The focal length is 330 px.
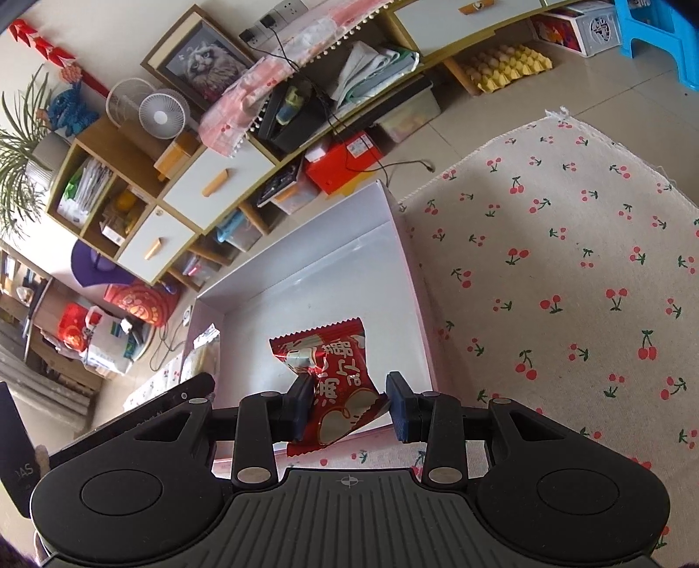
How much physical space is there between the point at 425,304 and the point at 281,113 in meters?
0.805

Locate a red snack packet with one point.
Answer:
(332, 363)

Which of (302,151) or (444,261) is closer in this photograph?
(444,261)

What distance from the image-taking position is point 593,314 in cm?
15.0

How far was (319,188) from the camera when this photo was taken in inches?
42.20

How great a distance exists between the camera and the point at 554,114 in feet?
0.715

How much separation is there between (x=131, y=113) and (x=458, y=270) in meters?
1.242

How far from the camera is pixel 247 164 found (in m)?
0.900

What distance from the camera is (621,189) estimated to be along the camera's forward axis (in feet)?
0.516

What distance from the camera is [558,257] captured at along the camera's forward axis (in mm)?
179

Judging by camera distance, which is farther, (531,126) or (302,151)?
(302,151)

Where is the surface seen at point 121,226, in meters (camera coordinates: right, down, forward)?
(-0.898, -0.293, 1.030)

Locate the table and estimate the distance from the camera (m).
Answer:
(568, 284), 0.168 m

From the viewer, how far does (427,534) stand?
4.1cm

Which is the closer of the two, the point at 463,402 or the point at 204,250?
the point at 463,402

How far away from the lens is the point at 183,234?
3.448 feet

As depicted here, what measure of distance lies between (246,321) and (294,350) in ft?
0.751

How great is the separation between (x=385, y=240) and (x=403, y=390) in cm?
19.5

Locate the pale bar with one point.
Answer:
[201,354]

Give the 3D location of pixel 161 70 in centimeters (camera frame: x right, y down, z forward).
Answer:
(-65.3, -79.8, 77.3)
